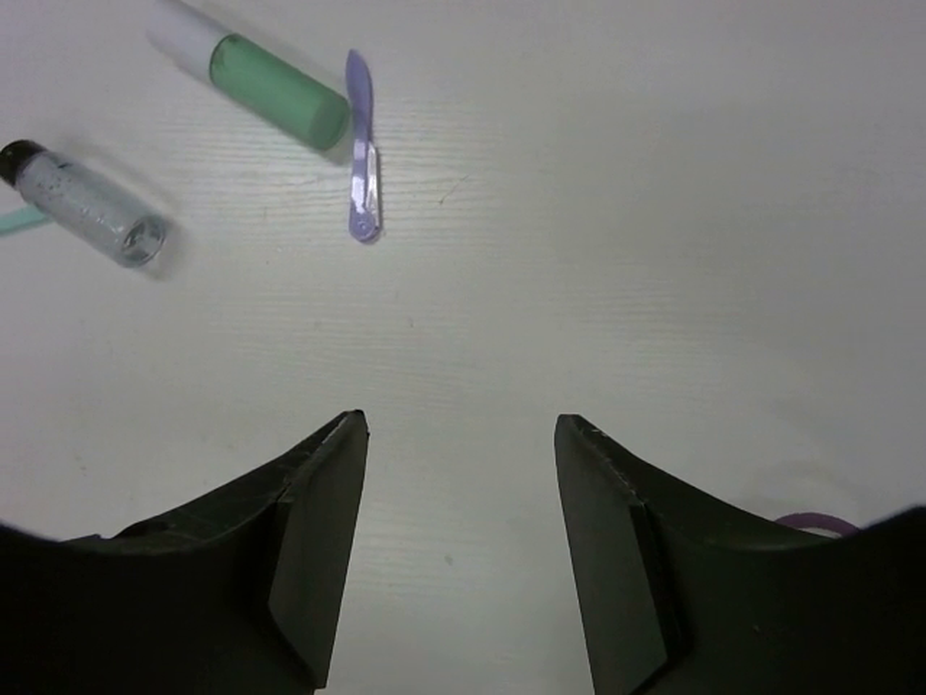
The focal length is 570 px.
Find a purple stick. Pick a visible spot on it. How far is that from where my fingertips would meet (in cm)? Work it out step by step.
Where the fingertips would meet: pixel (458, 425), depth ≈ 14.9 cm
Purple stick: pixel (360, 152), depth ≈ 31.2 cm
Ahead = object depth - fingertip depth = 31.2 - 14.9 = 16.3 cm
Right of the fingertips ≈ -5.3 cm
Down from the fingertips ≈ -12.6 cm
Total distance = √(ahead² + right² + down²) = √(16.3² + (-5.3)² + (-12.6)²) = 21.3 cm
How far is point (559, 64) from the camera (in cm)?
30.0
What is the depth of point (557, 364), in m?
0.30
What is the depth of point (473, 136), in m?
0.31
